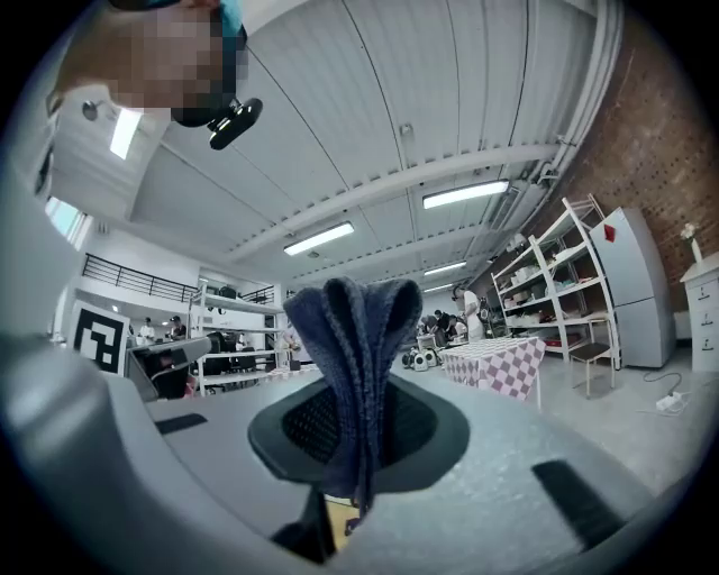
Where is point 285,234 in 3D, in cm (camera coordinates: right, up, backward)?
(-115.6, 75.1, -240.6)

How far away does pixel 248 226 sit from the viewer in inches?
90.87

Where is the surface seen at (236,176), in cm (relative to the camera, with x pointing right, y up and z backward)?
(-143.2, 122.0, -148.1)

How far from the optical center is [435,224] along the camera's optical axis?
10.012ft

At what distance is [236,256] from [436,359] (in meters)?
5.169

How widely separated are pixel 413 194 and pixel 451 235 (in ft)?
5.464

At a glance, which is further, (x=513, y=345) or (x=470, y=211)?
(x=470, y=211)

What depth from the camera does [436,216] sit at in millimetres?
2815

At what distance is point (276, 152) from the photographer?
1.367 meters

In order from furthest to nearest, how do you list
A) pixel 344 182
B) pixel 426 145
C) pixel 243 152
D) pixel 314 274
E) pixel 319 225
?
pixel 314 274, pixel 319 225, pixel 344 182, pixel 426 145, pixel 243 152

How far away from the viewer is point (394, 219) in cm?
282.2

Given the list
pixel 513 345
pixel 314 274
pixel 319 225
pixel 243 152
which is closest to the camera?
pixel 513 345

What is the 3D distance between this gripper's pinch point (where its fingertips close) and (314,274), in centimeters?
444.3

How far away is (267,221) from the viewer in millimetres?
2325

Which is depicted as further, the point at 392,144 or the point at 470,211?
the point at 470,211

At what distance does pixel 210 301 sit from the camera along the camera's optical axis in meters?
2.101

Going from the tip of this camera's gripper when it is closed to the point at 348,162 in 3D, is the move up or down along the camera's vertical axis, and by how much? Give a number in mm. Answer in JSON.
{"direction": "up", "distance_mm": 1420}

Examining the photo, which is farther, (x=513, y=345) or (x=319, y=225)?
(x=319, y=225)

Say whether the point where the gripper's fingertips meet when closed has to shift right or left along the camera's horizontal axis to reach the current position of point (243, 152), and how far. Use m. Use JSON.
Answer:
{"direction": "left", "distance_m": 1.196}

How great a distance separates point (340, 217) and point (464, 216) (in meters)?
2.370

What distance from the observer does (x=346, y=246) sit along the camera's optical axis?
3.473 metres

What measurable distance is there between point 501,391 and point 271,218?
10.633 ft

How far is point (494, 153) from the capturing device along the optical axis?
4.792 feet

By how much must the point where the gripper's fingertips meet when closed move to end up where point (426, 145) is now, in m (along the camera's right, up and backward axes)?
(0.740, 1.604, -1.409)

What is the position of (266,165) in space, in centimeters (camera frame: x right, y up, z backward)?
(-103.3, 128.6, -148.1)

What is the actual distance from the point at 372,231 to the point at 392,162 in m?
1.453

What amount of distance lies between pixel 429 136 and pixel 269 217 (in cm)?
236.0
